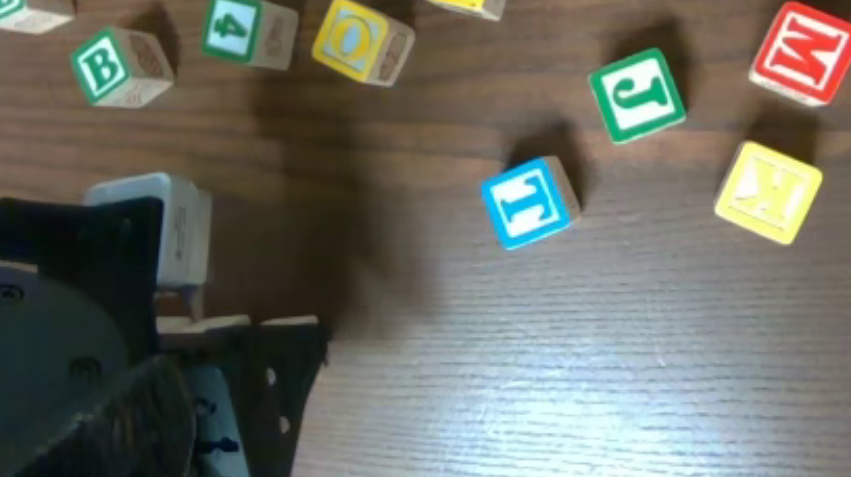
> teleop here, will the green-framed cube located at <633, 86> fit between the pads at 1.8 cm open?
No
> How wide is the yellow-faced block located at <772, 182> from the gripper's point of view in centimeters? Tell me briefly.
To fit around the yellow-faced block located at <772, 182>, the fingers should spread 3.0 cm.
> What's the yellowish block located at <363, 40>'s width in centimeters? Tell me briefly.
To grasp the yellowish block located at <363, 40>, the gripper must open about 3.9 cm.
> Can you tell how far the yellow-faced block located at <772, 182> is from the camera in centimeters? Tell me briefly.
The distance from the camera to the yellow-faced block located at <772, 182> is 25.0 cm.
